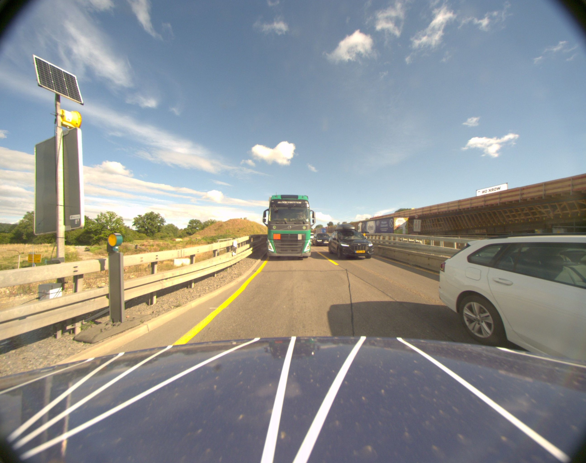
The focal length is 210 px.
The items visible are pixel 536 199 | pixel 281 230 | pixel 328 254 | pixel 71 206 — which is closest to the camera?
pixel 71 206

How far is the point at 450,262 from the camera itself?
3451 mm

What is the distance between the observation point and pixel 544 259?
2179 millimetres

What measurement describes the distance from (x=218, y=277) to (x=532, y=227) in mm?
31469

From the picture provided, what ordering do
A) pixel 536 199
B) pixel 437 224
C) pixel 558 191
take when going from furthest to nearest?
pixel 437 224, pixel 536 199, pixel 558 191

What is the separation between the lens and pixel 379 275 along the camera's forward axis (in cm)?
776

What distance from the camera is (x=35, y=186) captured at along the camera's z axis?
3386 millimetres

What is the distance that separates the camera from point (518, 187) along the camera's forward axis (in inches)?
813

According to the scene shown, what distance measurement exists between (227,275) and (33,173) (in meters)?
5.41

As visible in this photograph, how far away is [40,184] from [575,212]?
109ft

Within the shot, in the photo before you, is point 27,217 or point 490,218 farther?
point 490,218

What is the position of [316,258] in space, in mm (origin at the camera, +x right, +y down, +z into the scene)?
(1389, 1560, 12767)

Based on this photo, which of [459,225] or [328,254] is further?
[459,225]

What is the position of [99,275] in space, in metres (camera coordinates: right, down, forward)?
(-3.12, 0.66, 3.30)

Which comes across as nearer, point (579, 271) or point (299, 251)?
point (579, 271)

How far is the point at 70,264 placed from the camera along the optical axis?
49426 mm

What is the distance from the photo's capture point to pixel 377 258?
12.5m

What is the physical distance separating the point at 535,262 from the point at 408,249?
1039cm

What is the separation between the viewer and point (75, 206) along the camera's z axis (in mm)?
3147

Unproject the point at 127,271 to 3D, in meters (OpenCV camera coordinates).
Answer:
(-3.02, 0.68, 3.72)

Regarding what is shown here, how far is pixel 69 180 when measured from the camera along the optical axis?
3.13 m

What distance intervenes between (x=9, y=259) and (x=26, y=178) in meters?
104

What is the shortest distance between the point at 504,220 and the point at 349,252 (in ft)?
88.1
